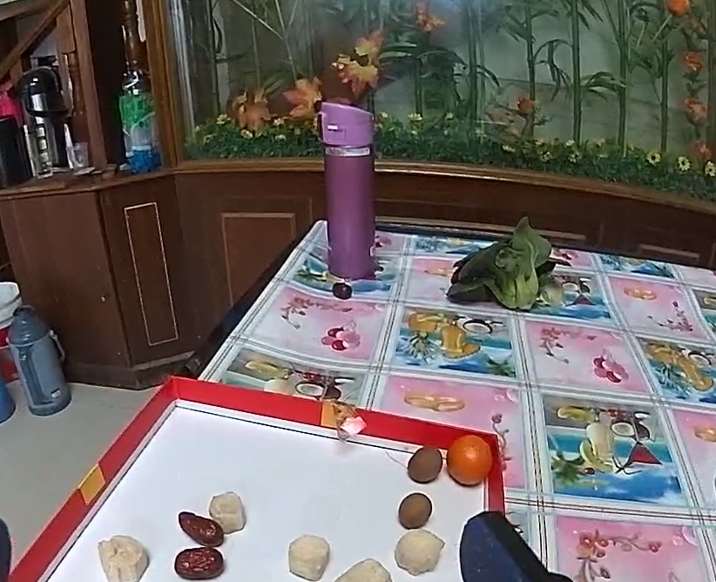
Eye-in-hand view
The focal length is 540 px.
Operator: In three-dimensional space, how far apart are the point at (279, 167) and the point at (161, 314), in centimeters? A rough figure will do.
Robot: 63 cm
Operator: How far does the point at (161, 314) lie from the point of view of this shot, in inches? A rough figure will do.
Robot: 65 in
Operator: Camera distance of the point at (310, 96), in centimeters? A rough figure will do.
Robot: 144 cm
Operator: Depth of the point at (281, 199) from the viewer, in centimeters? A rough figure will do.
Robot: 152 cm
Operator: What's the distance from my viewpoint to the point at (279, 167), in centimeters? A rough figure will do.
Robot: 147 cm
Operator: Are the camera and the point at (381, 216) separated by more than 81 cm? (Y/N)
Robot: Y
